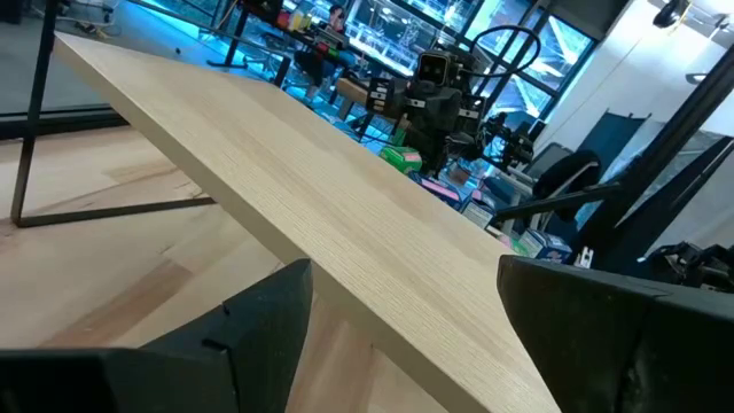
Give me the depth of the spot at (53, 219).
~28.9 cm
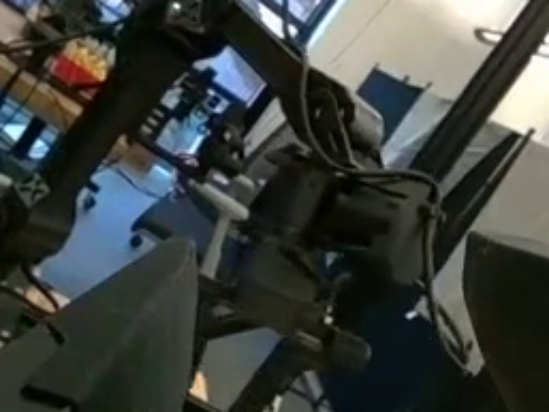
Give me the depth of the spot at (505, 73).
~79.0 cm
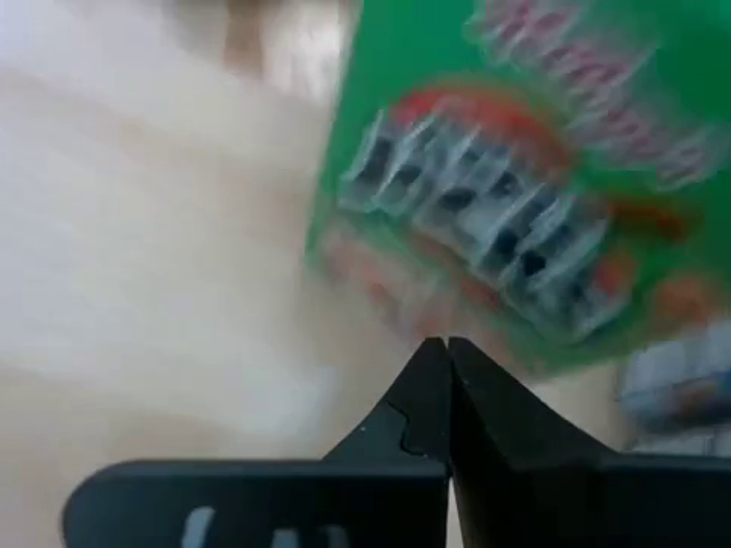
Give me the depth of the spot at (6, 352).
~12.4 cm
